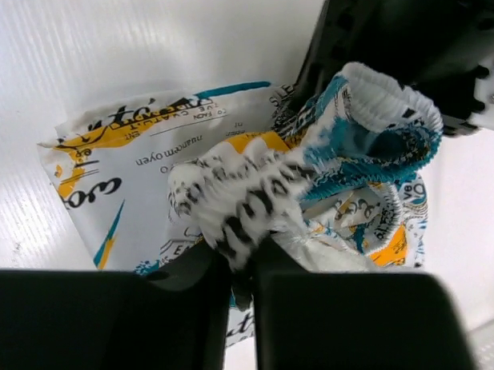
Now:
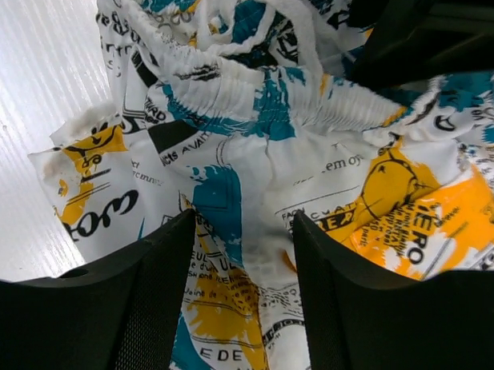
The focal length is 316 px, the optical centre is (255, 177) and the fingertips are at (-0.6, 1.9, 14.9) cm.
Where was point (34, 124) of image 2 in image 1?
[42, 116]
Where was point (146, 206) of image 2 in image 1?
[128, 191]
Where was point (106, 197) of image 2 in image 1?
[94, 180]
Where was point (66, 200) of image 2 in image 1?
[60, 180]
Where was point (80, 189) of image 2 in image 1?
[72, 173]
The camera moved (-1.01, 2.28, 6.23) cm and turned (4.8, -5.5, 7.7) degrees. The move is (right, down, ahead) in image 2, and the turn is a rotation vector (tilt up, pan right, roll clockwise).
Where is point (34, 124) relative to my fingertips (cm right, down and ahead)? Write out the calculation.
Same point in image 1: (42, 116)
Lens distortion: small
Corrected for the turn = (42, 116) rotated by (-4.8, 5.5, -7.7) degrees = (81, 171)
Disparity in x = 81 - 34 = 47 px
Pixels from centre = 81 - 255 = -174 px
Depth = (focal length · move right - pixels from centre · move ahead) / disparity = (316 · (-1.01) - (-174) · 6.23) / 47 = (-319.16 - (-1084.02)) / 47 = 764.86 / 47 = 16.3 cm
Right of the camera ≈ -11.6 cm
Down from the camera ≈ -2.8 cm
Offset = (right, down, depth) - fingertips = (-11.6, -2.8, 16.3) - (-0.6, 1.9, 14.9) = (-11.0, -4.7, 1.4) cm
Between the fingers? no
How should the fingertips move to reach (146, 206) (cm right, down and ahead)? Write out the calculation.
Same point in image 1: (128, 191)
Lens distortion: small
Corrected for the turn = (128, 191) rotated by (-4.8, 5.5, -7.7) degrees = (166, 231)
Disparity in y = 231 - 206 = 25 px
Pixels from centre = 231 - 177 = 54 px
Depth = (focal length · move down - pixels from centre · move ahead) / disparity = (316 · 2.28 - 54 · 6.23) / 25 = (720.48 - 336.42) / 25 = 384.06 / 25 = 15.4 cm
Right of the camera = (x - centre x) · depth / focal length = (146 - 255) · 15.4 / 316 = -5.3 cm
Down from the camera = (y - centre y) · depth / focal length = (206 - 177) · 15.4 / 316 = 1.4 cm
Offset = (right, down, depth) - fingertips = (-5.3, 1.4, 15.4) - (-0.6, 1.9, 14.9) = (-4.7, -0.5, 0.5) cm
Between the fingers? maybe
